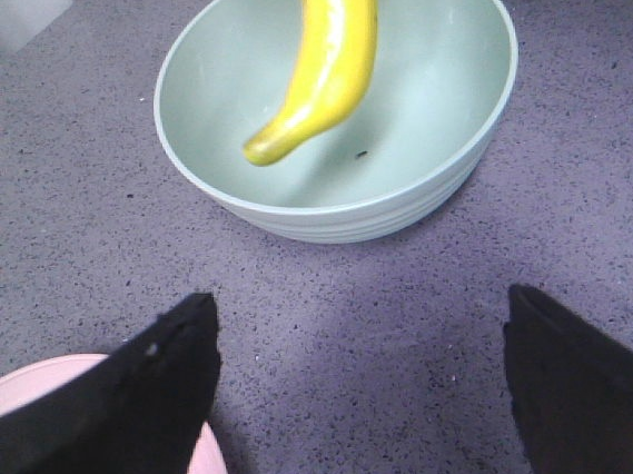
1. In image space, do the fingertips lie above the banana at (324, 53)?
No.
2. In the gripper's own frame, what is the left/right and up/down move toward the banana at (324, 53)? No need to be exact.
11 millimeters left and 47 millimeters up, roughly.
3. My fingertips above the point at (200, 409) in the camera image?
Yes.
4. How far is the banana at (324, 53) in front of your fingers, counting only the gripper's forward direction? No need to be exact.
It's 144 millimeters.
